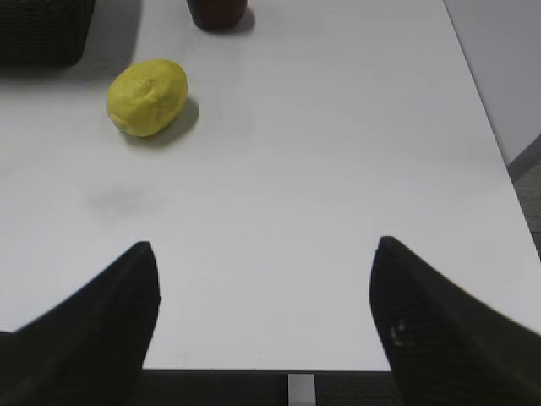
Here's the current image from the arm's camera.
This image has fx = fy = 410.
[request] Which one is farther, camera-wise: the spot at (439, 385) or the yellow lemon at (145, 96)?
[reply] yellow lemon at (145, 96)
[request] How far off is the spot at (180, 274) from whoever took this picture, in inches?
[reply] 14.3
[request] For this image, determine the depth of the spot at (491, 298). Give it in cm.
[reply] 35.1
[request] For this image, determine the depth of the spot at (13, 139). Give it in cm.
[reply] 45.5
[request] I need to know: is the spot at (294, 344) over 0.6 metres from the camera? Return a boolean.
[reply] False
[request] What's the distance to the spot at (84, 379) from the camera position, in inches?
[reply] 2.9
